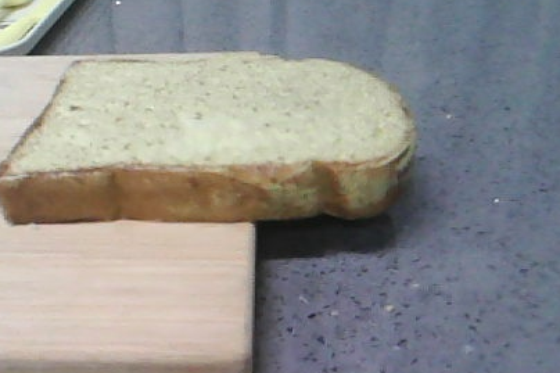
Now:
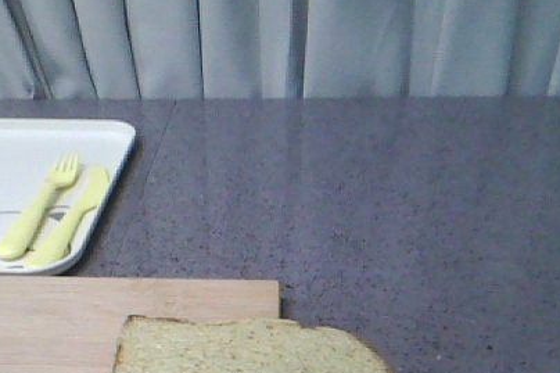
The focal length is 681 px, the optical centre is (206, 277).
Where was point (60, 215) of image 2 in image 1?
[7, 25]
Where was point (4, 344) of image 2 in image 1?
out of view
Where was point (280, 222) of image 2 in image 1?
[262, 28]
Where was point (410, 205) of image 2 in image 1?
[410, 12]
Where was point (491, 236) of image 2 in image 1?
[503, 30]
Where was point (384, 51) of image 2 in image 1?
out of view
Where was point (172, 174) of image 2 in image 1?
out of view
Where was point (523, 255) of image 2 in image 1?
[540, 42]
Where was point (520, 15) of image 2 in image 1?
out of view
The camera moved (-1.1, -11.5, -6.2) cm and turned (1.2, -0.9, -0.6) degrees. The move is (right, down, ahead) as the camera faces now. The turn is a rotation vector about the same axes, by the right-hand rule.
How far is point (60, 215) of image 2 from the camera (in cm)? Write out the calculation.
In image 1: (7, 25)
Lens distortion: small
With the camera's turn undone = (7, 25) rotated by (-1.2, 0.9, 0.6) degrees = (23, 40)
Disparity in y = 40 − 215 = -175 px
Pixels from centre = 40 − 277 = -237 px
Depth = (focal length × move down − pixels from centre × move ahead) ÷ disparity = (681 × (-11.5) − (-237) × (-6.2)) ÷ (-175) = (-7831.5 − 1469.4) ÷ (-175) = -9300.9 ÷ (-175) = 53.1 cm
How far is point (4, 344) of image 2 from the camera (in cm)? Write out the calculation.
In image 1: out of view, so can't triangulate
Depth by eye ≈ 39.1 cm
